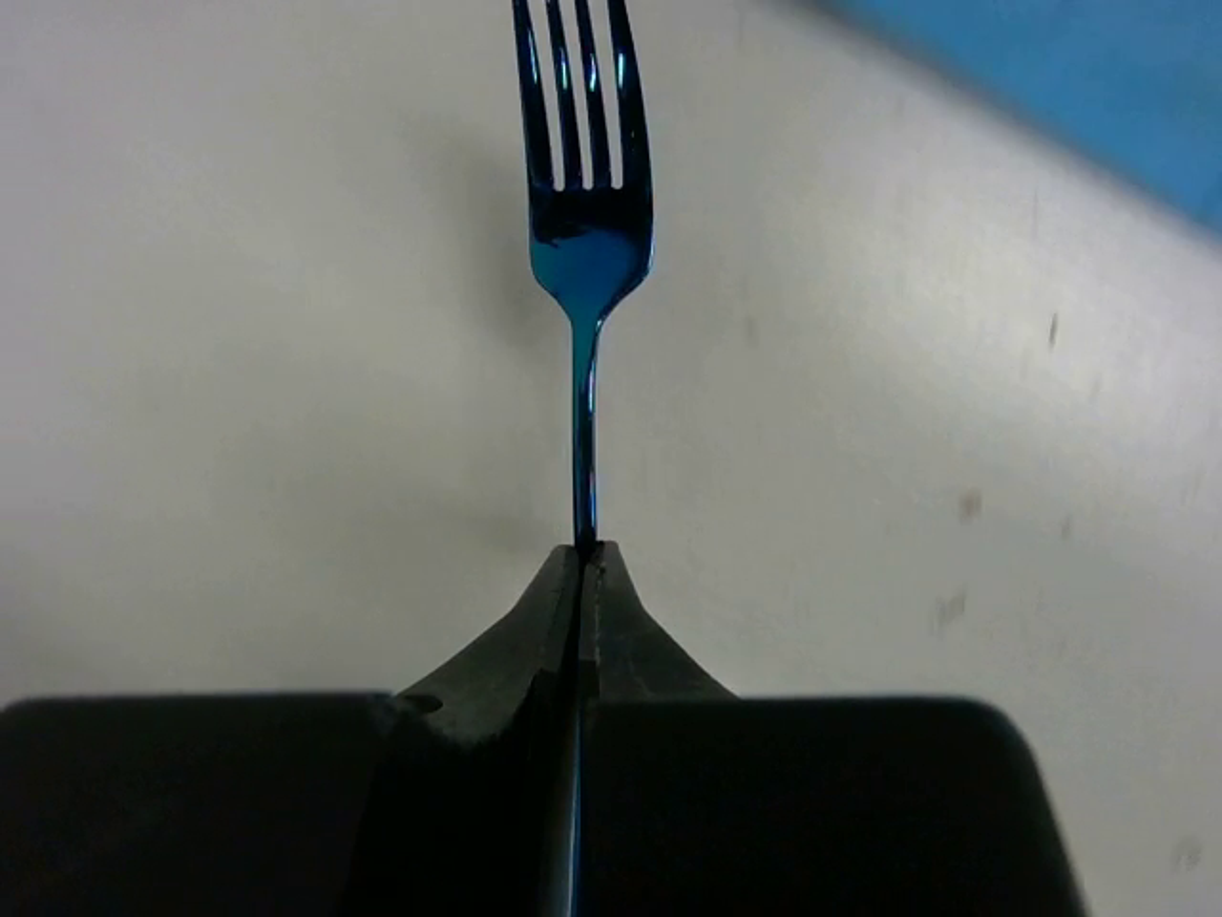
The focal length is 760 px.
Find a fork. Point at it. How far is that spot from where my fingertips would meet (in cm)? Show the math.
Where the fingertips would meet: at (588, 561), depth ≈ 14.9 cm
Fork: at (592, 234), depth ≈ 14.0 cm
Forward = object depth - fingertip depth = 14.0 - 14.9 = -0.9 cm
Right of the fingertips ≈ 0.1 cm
Down from the fingertips ≈ -6.2 cm
Straight-line distance = √(forward² + right² + down²) = √((-0.9)² + 0.1² + (-6.2)²) = 6.3 cm
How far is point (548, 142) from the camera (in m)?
0.14
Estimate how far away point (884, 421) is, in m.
0.19
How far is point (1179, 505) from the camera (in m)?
0.18
